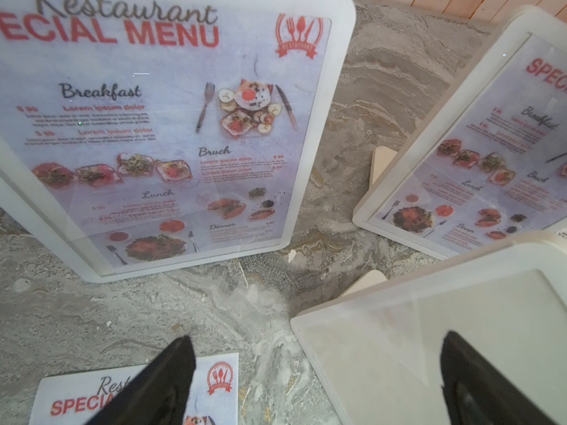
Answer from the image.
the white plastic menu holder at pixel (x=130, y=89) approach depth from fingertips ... 2 in
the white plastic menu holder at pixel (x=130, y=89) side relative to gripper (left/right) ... left
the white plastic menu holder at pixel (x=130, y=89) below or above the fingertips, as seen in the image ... above
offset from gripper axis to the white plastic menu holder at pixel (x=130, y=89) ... 3 in to the left / 3 in up
